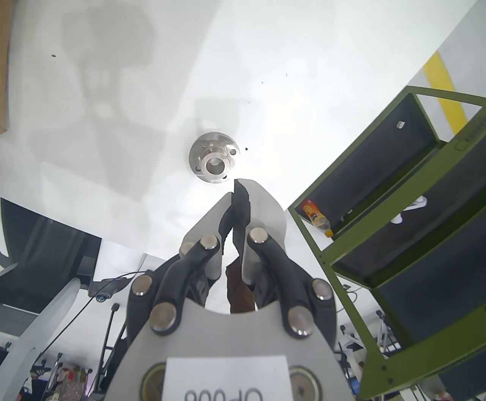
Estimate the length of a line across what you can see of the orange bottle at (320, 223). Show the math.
Actual span ≈ 21.3 cm
Opposite edges: (303, 201), (331, 236)
Apparent span = √((331 − 303)² + (236 − 201)²) = 45 px
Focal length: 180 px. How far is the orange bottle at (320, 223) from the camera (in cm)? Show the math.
Distance = focal length × actual span / apparent span = 180 × 21.3 / 45 = 85.2 cm
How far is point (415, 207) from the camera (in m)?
0.513
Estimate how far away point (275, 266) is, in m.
0.075
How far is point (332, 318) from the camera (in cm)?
6.1
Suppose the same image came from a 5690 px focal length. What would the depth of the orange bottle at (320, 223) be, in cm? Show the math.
Distance = focal length × actual span / apparent span = 5690 × 21.3 / 45 = 2693.3 cm
